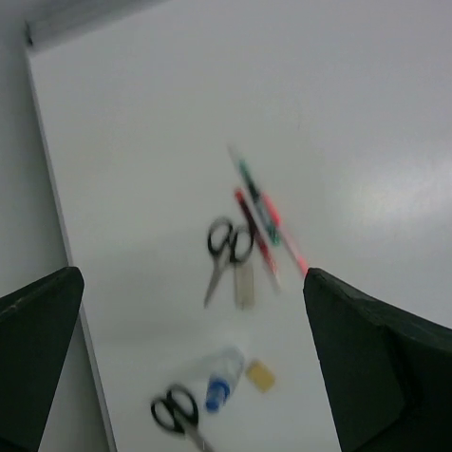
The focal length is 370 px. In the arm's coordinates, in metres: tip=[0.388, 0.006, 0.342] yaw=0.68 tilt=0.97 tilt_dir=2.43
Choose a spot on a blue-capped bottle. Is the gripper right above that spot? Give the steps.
Blue-capped bottle: pixel (229, 365)
Going straight down, the gripper lands at: (267, 261)
Gap right in the image ≈ -0.051 m
Gap up in the image ≈ -0.135 m
Image right, in the arm's axes = (cos(yaw), sin(yaw)) = (cos(0.68), sin(0.68)) = (0.778, 0.629)
Image up, in the arm's axes = (-sin(yaw), cos(yaw)) = (-0.629, 0.778)
Move = gap right * image right + gap up * image up = -0.051 * (0.778, 0.629) + (-0.135) * (-0.629, 0.778) = (0.045, -0.137) m
New position = tip + move = (0.388, 0.006) + (0.045, -0.137) = (0.433, -0.131) m
Length of the move = sqrt(0.045^2 + (-0.137)^2) = 0.144 m
Lined up (within 0.02 m)? 0.144 >= 0.02, so no
